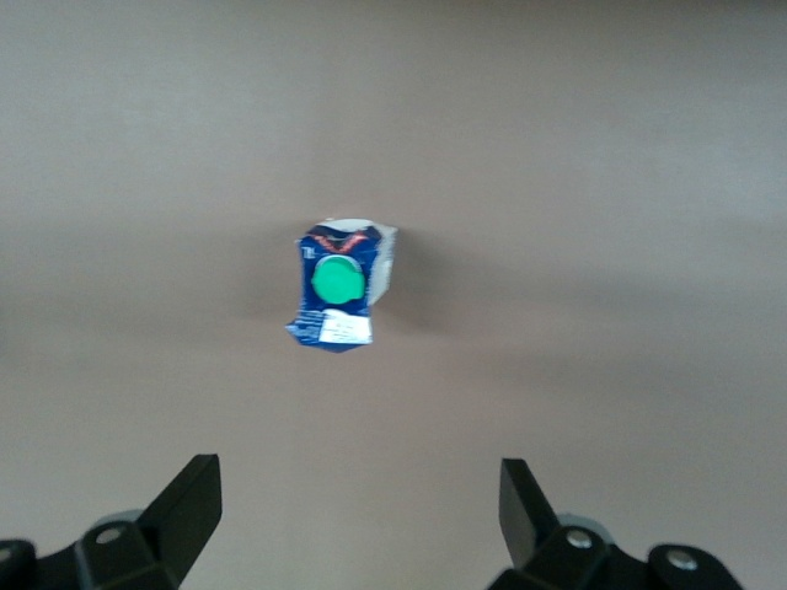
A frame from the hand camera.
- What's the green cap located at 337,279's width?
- I'd say 1.4 in.
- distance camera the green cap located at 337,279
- It's about 13.2 in away.
